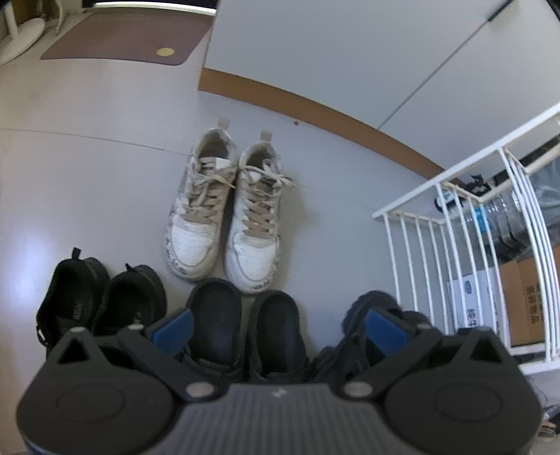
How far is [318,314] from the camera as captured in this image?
52.0 cm

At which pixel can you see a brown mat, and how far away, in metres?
(125, 45), 0.615 metres

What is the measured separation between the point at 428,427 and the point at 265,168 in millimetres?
472

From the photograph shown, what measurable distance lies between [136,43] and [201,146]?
58.4cm

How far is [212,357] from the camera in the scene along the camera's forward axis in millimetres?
388

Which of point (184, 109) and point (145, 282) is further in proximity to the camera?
point (184, 109)

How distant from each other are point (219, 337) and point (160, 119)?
501 mm

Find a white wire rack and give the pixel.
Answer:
[474, 222]

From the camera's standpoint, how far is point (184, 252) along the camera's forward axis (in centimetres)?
42.2

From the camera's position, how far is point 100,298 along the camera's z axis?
0.33 metres

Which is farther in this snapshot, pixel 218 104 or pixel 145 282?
pixel 218 104

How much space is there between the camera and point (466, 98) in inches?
19.72

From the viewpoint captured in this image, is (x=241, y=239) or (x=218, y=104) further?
(x=218, y=104)

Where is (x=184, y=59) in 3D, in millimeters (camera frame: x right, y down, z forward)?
(-289, -516, 663)

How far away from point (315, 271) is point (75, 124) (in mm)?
673

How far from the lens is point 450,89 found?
1.629ft

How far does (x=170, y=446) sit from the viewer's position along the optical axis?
0.114 feet

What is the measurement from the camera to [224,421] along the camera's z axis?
4.4 centimetres

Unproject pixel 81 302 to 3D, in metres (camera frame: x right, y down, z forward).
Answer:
(-0.327, 0.116, 0.338)

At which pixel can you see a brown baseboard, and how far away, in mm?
(318, 110), 661 mm
